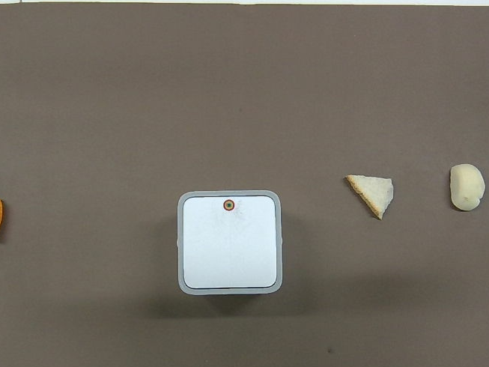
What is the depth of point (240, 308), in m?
0.842
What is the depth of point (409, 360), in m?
0.836
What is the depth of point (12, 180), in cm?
86.4
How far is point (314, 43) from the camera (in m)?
0.888
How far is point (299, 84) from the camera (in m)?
0.883
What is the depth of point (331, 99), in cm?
88.1
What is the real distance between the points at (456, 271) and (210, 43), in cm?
56.6
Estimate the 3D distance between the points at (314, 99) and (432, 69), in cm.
21.1
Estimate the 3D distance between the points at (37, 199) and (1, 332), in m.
0.223
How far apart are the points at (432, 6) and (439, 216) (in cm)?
37.2
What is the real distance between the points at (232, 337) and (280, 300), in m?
0.099
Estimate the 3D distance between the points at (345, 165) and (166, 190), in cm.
30.6
